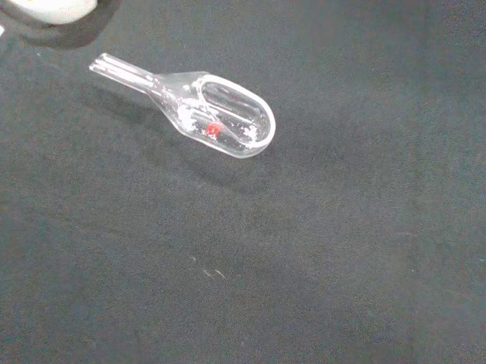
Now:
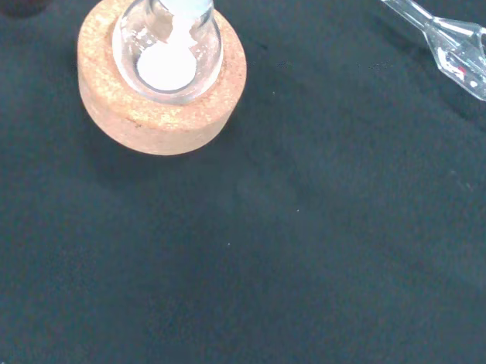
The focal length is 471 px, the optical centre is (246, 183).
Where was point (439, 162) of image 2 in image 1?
[177, 249]
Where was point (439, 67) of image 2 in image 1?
[181, 130]
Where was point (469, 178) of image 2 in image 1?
[221, 261]
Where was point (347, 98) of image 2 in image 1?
[43, 194]
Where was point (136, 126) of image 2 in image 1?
out of view
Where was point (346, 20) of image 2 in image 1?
[52, 99]
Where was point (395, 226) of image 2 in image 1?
[98, 354]
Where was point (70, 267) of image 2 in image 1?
out of view
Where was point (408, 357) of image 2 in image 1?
out of view
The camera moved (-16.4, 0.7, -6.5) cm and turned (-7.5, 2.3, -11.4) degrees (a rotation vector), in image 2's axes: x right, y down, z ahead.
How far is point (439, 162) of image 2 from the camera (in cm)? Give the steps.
In image 1: (177, 249)
Lens distortion: small
Without the rotation = (177, 249) rotated by (7.5, -2.3, 11.4) degrees = (153, 171)
Disparity in x = 153 − 439 = -286 px
Pixels from centre = 153 − 246 = -93 px
Depth = (focal length × move right − pixels from centre × move ahead) / disparity = (471 × (-16.4) − (-93) × (-6.5)) / (-286) = (-7724.4 − 604.5) / (-286) = -8328.9 / (-286) = 29.1 cm
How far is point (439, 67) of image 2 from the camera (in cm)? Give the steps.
In image 1: (181, 130)
Lens distortion: small
Without the rotation = (181, 130) rotated by (7.5, -2.3, 11.4) degrees = (178, 52)
Disparity in x = 178 − 439 = -261 px
Pixels from centre = 178 − 246 = -68 px
Depth = (focal length × move right − pixels from centre × move ahead) / disparity = (471 × (-16.4) − (-68) × (-6.5)) / (-261) = (-7724.4 − 442) / (-261) = -8166.4 / (-261) = 31.3 cm
